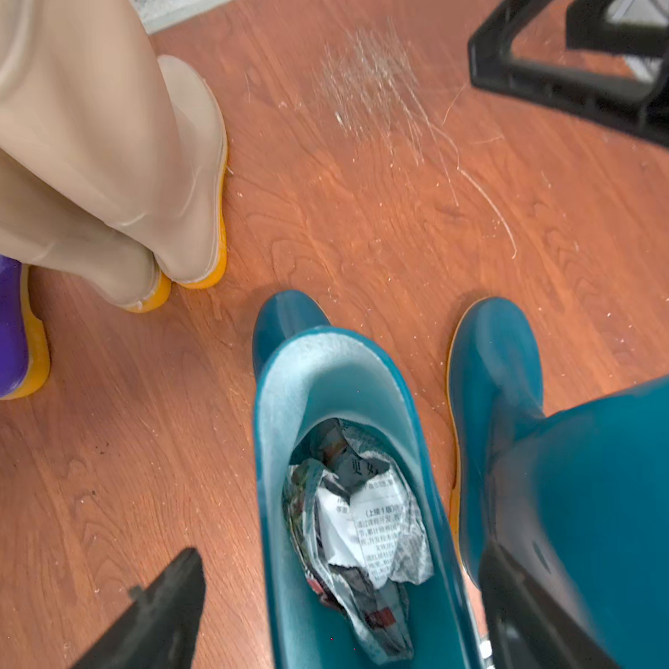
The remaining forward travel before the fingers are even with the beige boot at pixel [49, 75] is 11.6 cm.
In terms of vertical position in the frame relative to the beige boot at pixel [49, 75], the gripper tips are further down.
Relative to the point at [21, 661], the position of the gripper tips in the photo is higher.
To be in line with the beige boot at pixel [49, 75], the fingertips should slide 11.7 cm left.
